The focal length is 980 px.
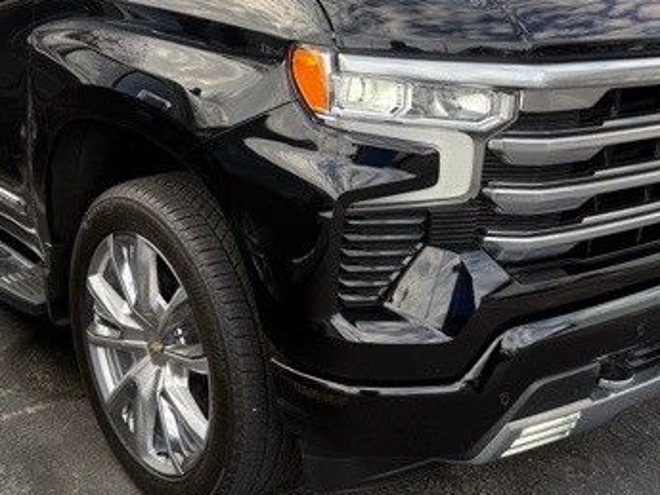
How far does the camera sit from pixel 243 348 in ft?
7.22

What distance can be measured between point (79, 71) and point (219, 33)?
532 millimetres

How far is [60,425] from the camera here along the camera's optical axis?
304cm

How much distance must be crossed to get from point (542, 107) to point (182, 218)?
852 mm

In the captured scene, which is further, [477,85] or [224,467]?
[224,467]

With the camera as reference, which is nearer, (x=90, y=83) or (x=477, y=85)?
(x=477, y=85)

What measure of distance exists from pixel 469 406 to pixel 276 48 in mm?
848

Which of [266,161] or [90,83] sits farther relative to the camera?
[90,83]

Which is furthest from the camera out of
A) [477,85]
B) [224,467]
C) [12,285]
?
[12,285]

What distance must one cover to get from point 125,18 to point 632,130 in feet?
4.13

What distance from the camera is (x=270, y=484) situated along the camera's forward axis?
239cm

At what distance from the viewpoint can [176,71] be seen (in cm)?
222

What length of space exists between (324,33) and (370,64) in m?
0.12

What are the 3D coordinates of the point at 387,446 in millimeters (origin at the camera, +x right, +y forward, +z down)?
(121, 2121, 418)

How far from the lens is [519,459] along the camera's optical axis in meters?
2.94

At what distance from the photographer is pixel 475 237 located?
79.5 inches

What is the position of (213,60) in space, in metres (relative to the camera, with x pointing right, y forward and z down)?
(-0.26, 2.16, -0.42)

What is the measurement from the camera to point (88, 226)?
2601 millimetres

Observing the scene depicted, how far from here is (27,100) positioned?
2.84 metres

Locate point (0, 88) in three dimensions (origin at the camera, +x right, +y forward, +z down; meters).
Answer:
(-1.02, 3.01, -0.49)

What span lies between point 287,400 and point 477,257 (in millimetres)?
508

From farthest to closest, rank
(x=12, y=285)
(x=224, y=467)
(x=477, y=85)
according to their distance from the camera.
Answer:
(x=12, y=285), (x=224, y=467), (x=477, y=85)

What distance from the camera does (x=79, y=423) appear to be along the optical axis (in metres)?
3.06
